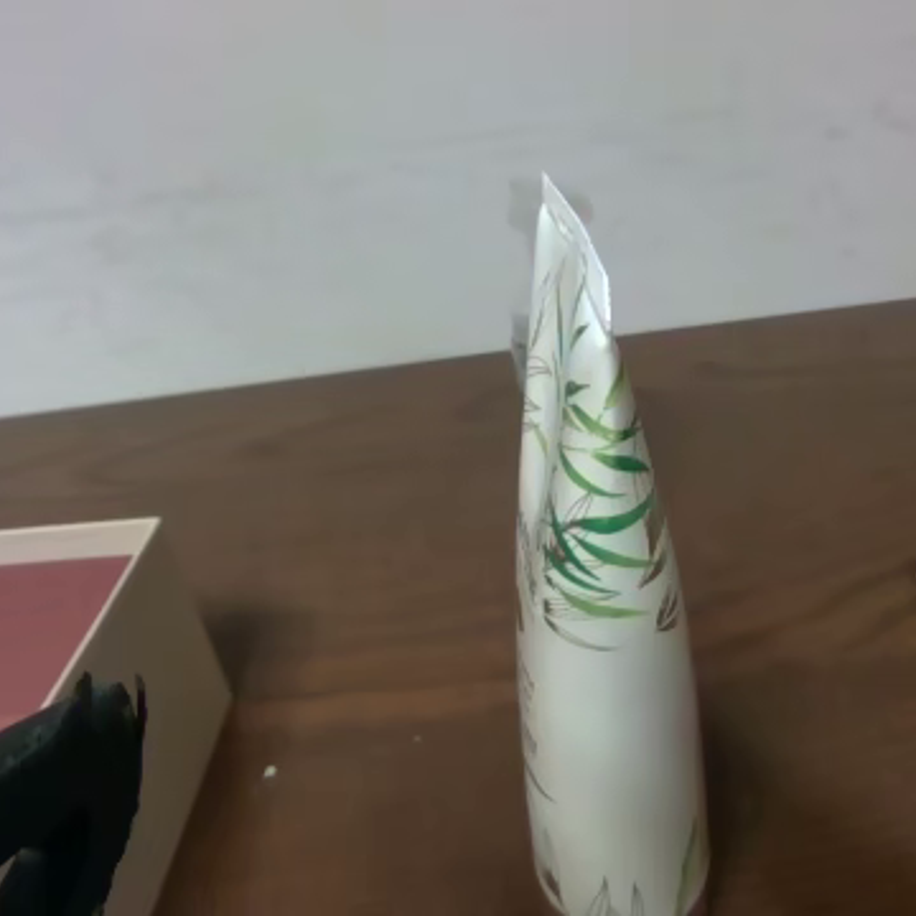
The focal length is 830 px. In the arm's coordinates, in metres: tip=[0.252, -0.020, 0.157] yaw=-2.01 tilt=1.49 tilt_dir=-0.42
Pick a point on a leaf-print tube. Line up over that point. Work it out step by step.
Leaf-print tube: at (604, 647)
Going straight down, the gripper lands: below the picture
Gap right in the picture: about 0.006 m
Gap up in the picture: about 0.067 m
Picture right, in the arm's axes = (cos(yaw), sin(yaw)) = (cos(-2.01), sin(-2.01)) = (-0.425, -0.905)
Picture up, in the arm's axes = (-sin(yaw), cos(yaw)) = (0.905, -0.425)
Move = gap right * picture right + gap up * picture up = 0.006 * (-0.425, -0.905) + 0.067 * (0.905, -0.425) = (0.058, -0.034) m
Goal = tip + move = (0.252, -0.020) + (0.058, -0.034) = (0.310, -0.054) m
Distance to move = sqrt(0.058^2 + (-0.034)^2) = 0.067 m
Lined up before the move (within 0.02 m)? 0.067 >= 0.02, so no
